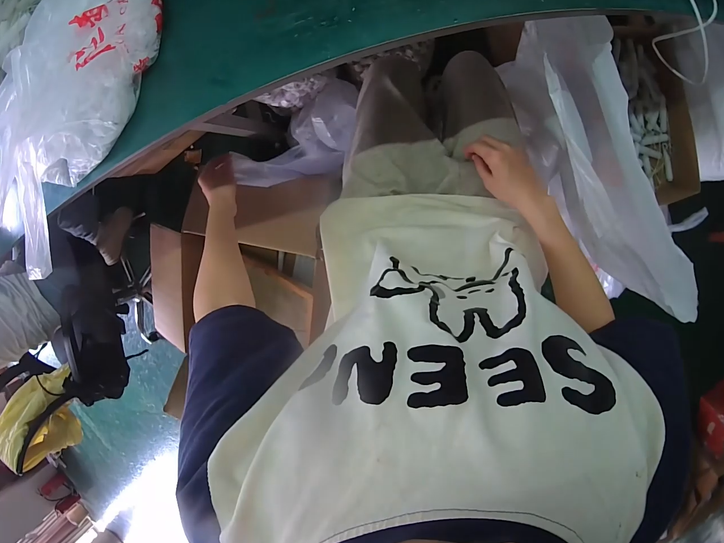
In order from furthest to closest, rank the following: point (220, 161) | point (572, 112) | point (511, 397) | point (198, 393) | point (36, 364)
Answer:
point (36, 364)
point (220, 161)
point (572, 112)
point (198, 393)
point (511, 397)

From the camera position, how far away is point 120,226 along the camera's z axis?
1.131m

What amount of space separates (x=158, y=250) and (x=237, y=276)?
0.710 meters

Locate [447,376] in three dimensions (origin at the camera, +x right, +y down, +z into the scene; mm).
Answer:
(51, 62, 195)

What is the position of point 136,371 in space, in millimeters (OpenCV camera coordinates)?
(-1155, 547, 1493)

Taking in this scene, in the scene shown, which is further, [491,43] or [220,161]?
[491,43]

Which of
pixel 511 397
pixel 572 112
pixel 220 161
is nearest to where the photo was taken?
pixel 511 397

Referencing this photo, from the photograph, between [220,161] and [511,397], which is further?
[220,161]

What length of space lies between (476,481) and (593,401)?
0.292ft

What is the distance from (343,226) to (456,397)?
354 mm

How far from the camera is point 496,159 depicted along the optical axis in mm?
397

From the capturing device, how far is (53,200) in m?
0.338

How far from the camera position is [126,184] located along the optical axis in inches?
46.26

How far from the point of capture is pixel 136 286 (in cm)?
113.0

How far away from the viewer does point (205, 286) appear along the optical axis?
37.9 centimetres

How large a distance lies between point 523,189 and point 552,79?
0.140m

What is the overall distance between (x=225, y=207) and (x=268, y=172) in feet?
0.839

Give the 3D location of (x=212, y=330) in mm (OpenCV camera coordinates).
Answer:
(-144, 60, 315)

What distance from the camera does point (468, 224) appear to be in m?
0.471

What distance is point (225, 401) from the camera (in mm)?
227

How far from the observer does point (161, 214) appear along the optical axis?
4.326 feet

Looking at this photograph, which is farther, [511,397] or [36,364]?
[36,364]

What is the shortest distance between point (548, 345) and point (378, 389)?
113 mm
